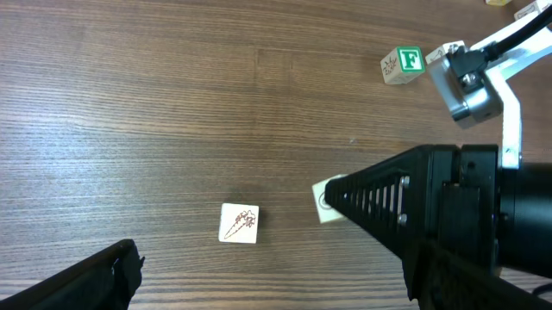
By how much should the gripper move forward to bring its tips level with the small pale cube near (238, 214)?
[A] 18.5 centimetres [B] 11.0 centimetres
Answer: [B] 11.0 centimetres
does the tool need to go right to center on the small pale cube near (238, 214)
[A] No [B] Yes
Answer: [A] No
